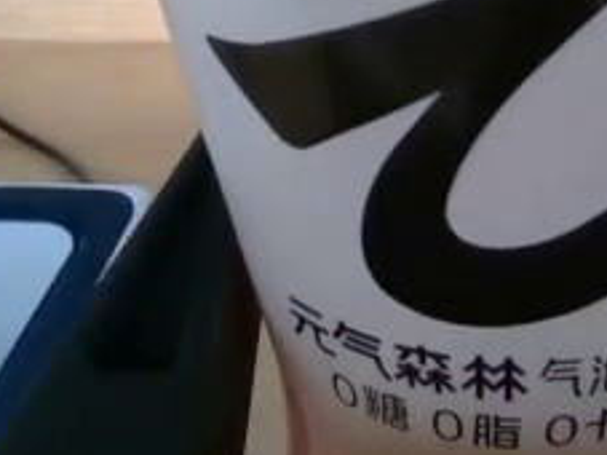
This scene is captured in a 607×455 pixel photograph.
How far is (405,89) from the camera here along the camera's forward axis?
0.07 m

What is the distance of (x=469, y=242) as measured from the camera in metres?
0.07

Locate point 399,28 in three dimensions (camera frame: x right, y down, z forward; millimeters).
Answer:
(7, -15, 62)

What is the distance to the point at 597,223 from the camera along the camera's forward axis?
6.8 cm

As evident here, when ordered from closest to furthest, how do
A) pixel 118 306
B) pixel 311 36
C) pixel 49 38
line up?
pixel 311 36, pixel 118 306, pixel 49 38

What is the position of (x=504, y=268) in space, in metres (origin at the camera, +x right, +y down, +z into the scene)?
(0.017, 0.003, 0.072)

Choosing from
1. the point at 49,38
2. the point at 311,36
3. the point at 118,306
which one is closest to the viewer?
the point at 311,36

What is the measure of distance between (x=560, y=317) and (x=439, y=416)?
0.02 m

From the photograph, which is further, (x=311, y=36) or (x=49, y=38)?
(x=49, y=38)

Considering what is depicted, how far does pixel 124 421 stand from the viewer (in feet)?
0.26

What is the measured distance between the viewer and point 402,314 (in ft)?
0.26

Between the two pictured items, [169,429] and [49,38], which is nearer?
[169,429]

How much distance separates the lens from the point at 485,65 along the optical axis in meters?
0.06

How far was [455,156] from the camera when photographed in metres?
0.07

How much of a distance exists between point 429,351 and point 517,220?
0.02 meters

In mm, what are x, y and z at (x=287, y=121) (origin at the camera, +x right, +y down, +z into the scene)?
(-1, -9, 72)

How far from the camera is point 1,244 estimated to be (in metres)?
0.22

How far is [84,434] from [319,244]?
0.03 metres

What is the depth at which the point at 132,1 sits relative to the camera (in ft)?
1.60

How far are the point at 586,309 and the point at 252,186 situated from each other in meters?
0.03

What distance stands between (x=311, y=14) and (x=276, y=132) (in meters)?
0.01
